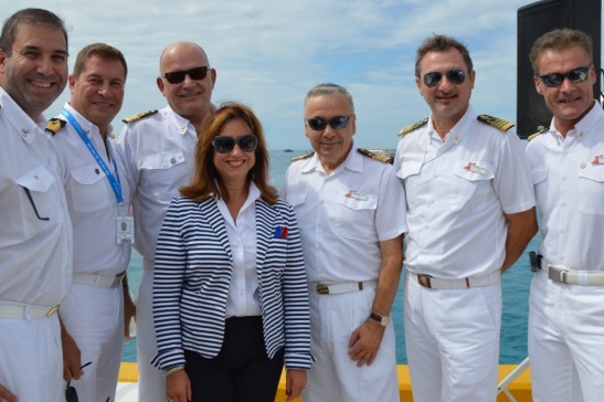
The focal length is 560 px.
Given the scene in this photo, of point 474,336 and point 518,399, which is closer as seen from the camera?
point 474,336

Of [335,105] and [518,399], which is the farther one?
[518,399]

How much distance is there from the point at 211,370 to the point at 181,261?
0.44m

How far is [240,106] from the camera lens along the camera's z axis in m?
2.43

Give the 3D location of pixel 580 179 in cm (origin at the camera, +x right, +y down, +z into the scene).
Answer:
(123, -10, 247)

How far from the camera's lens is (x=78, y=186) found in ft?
8.11

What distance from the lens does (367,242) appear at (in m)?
2.56

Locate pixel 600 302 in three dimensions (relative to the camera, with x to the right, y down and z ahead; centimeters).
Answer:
(126, 43, 237)

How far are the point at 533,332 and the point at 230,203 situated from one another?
1.52 m

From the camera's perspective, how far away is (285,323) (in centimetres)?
237

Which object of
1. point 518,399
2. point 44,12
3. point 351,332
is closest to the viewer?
point 44,12

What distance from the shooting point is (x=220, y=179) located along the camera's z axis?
2.42 meters

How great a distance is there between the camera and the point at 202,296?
87.1 inches

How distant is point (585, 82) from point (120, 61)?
219 cm

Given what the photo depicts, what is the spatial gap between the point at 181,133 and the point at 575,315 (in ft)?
6.68

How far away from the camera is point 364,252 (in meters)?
2.55

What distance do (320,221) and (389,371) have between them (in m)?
0.73

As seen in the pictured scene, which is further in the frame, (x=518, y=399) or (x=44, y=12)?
(x=518, y=399)

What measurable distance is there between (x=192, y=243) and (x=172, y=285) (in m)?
0.18

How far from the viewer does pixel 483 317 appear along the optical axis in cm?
250

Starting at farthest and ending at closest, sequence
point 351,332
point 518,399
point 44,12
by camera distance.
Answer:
point 518,399 → point 351,332 → point 44,12

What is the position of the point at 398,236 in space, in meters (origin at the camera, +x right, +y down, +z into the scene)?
(0.44, 0.17, 2.61)

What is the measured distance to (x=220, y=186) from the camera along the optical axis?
7.92 ft
